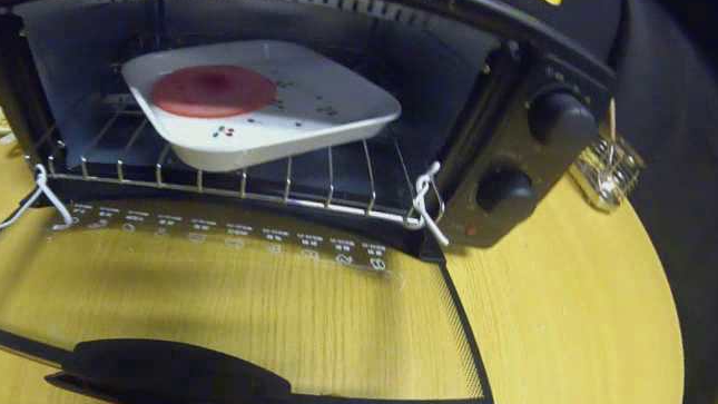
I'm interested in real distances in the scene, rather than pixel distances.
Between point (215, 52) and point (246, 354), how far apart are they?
23.9cm

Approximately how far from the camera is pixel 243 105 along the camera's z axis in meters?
0.198

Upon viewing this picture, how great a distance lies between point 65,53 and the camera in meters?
0.149

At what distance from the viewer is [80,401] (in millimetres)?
108

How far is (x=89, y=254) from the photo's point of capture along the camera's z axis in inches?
6.60

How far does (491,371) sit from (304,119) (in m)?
0.209

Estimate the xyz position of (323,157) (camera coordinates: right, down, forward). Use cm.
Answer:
(-2.0, -2.9, 21.1)

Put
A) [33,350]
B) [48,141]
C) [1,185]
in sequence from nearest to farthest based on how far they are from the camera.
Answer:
[33,350]
[48,141]
[1,185]

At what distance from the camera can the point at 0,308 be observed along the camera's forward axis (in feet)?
0.388

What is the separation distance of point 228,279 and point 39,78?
0.569ft

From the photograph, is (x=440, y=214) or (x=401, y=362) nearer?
(x=401, y=362)

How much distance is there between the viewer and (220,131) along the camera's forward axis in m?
0.177

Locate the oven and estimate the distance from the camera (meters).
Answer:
[519, 143], 0.189 meters

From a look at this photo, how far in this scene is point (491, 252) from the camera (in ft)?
0.939

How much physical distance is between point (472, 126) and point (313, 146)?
8.7 cm

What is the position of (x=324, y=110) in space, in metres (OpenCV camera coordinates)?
(-0.017, -0.062, 0.213)

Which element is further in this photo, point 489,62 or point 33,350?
point 489,62

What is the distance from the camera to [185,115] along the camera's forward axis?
181 mm
